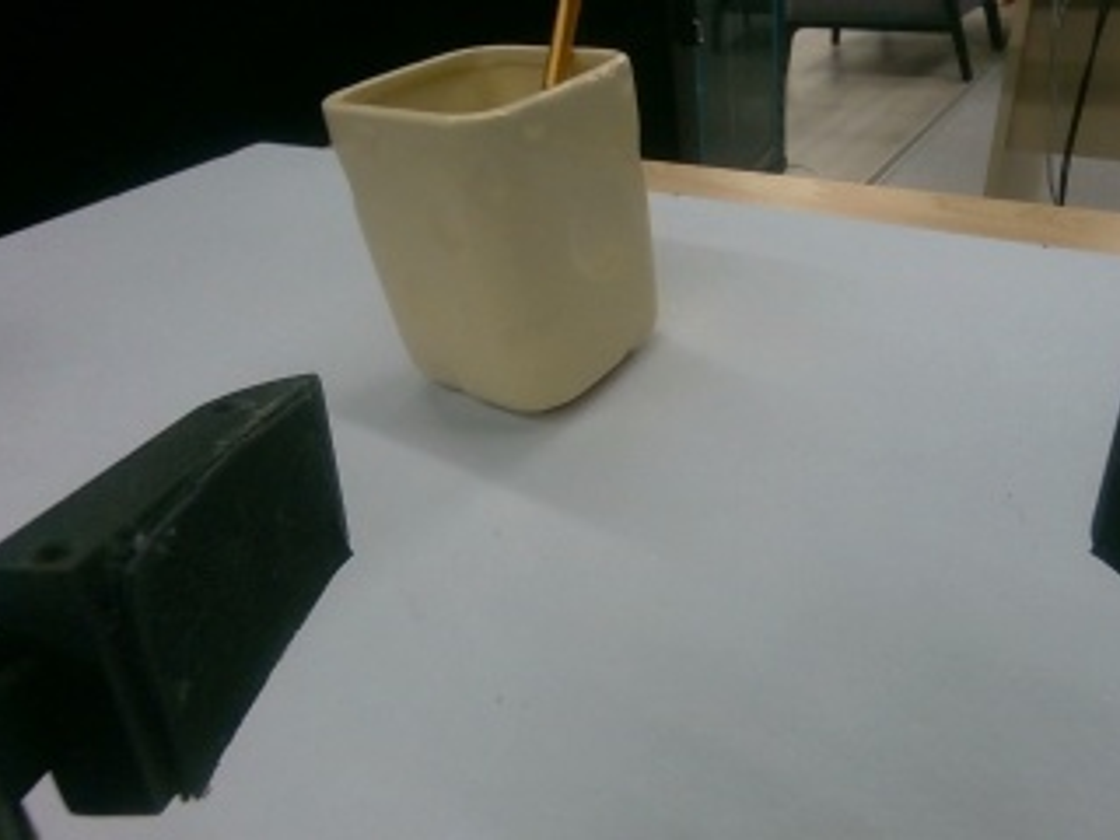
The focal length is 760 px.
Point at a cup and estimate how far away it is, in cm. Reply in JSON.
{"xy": [491, 166], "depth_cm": 22.2}
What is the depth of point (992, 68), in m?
3.119
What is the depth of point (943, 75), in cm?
314.0
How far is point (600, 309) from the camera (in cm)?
27.6
